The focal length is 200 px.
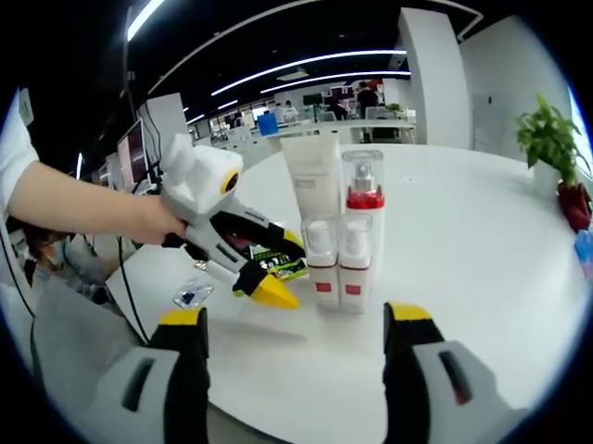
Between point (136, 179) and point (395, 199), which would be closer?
point (395, 199)

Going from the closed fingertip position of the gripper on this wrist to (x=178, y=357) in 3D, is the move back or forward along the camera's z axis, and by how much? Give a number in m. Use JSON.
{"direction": "back", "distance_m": 0.075}

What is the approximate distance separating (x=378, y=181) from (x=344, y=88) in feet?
16.302

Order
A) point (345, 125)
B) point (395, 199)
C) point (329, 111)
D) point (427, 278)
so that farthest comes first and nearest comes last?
1. point (329, 111)
2. point (345, 125)
3. point (395, 199)
4. point (427, 278)

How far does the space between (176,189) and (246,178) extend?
0.665 m

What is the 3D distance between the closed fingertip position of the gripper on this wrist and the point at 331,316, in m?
0.101

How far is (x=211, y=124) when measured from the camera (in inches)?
192.98

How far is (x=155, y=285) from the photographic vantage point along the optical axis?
0.300 m

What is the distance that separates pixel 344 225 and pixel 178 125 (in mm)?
4911

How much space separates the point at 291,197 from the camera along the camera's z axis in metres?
0.517

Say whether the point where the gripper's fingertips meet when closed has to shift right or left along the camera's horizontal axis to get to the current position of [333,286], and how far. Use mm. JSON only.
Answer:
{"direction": "right", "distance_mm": 26}

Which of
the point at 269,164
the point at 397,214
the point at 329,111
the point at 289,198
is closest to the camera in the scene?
the point at 397,214

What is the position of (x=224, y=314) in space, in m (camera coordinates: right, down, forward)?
(-0.095, 0.128, 0.231)

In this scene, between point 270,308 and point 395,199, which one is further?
point 395,199

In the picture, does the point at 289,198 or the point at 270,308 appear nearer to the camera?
the point at 270,308

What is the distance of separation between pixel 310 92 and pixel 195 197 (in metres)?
6.089

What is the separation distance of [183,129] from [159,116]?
28.75 inches

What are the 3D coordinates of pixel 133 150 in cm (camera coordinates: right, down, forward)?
(-57.9, -25.5, 48.7)

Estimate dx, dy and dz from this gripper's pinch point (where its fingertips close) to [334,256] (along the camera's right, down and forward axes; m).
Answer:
(0.023, -0.024, 0.037)

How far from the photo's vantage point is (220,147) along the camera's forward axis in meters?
2.896

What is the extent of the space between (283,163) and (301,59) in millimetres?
4406

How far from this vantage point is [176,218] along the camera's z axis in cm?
16.7

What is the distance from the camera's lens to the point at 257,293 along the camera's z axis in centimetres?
17.1

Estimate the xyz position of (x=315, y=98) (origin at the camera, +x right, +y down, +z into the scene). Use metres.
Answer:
(0.581, -3.395, 4.596)

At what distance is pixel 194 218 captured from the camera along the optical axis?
0.522ft

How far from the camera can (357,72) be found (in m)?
4.105

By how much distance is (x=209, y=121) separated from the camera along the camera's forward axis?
4881 mm
